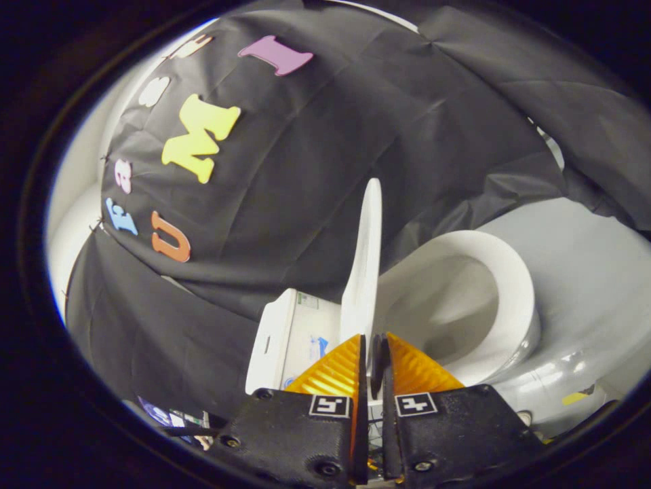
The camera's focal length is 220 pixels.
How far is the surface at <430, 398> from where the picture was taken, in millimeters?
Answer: Approx. 55 mm.
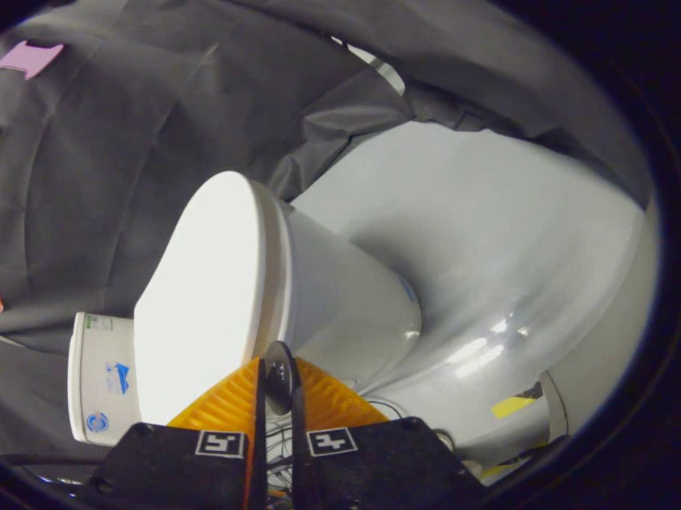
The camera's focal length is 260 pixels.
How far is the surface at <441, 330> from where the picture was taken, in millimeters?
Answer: Approx. 427 mm.
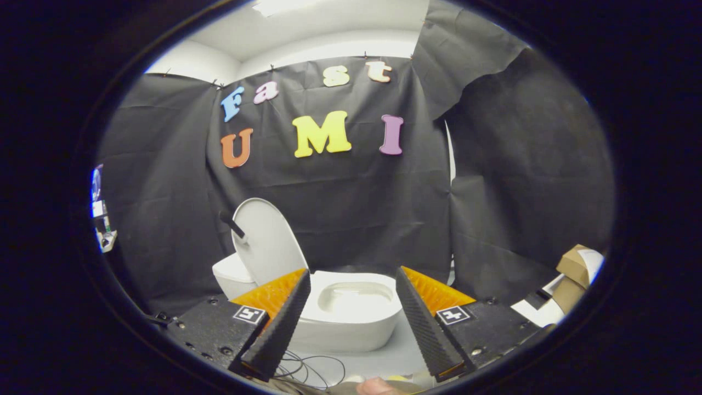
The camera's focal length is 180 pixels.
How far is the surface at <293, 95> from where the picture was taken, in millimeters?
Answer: Approx. 1064 mm.
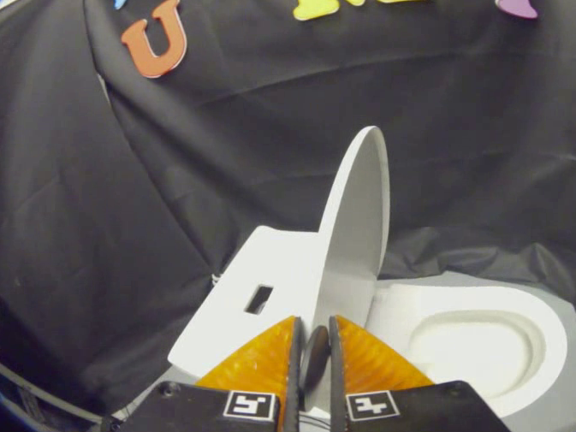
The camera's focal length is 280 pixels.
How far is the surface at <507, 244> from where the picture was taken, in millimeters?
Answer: Approx. 813 mm.
